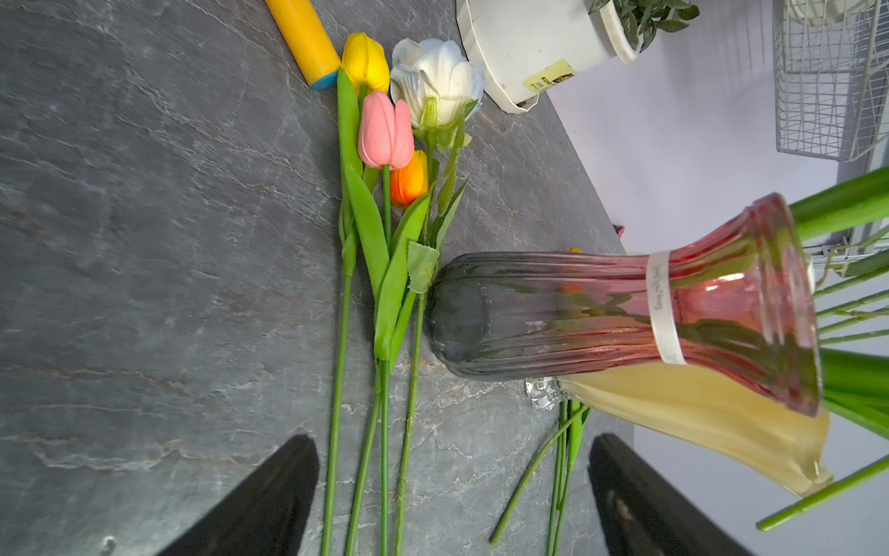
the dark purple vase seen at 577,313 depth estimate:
19.4 cm
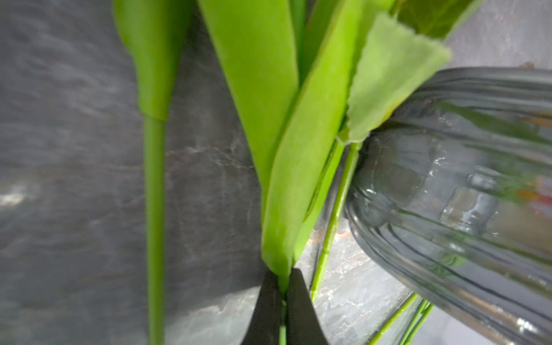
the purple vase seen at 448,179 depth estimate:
6.6 cm
